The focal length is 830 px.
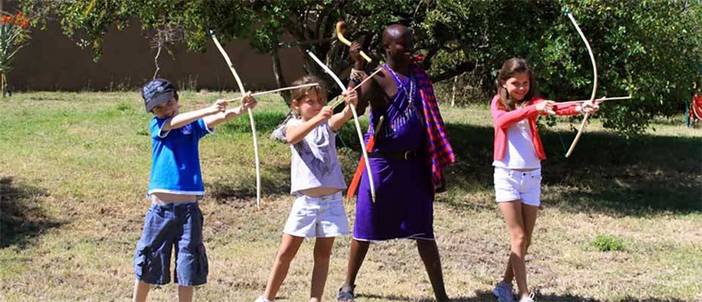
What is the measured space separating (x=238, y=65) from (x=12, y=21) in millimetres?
5522

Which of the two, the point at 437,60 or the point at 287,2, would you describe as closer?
the point at 287,2

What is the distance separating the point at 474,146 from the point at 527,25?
3.42m

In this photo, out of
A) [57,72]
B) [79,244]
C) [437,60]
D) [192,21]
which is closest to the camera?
[79,244]

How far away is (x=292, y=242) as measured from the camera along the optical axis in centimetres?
471

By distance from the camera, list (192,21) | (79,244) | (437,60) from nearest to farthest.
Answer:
(79,244) < (192,21) < (437,60)

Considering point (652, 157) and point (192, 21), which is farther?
point (652, 157)

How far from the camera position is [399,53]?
4.92 meters

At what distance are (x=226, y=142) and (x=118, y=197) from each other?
2817 millimetres

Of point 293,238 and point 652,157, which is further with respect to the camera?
point 652,157

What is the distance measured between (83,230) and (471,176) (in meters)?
4.88

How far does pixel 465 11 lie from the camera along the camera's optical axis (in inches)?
325

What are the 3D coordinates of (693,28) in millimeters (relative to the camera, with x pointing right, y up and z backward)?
(3668, 1314, -8891)

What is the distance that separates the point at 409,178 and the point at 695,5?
222 inches

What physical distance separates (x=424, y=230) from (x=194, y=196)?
143cm

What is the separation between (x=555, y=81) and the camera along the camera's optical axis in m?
8.59

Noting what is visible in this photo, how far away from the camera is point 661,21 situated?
27.3ft

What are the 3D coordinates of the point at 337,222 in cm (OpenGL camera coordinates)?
(-7, -40, -471)

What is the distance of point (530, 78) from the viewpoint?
201 inches

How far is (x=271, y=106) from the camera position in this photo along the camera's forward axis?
15.5m

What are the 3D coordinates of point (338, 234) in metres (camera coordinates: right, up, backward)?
(-0.07, -0.47, -4.66)

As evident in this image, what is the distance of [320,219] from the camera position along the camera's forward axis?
15.4ft

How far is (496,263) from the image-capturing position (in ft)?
21.2
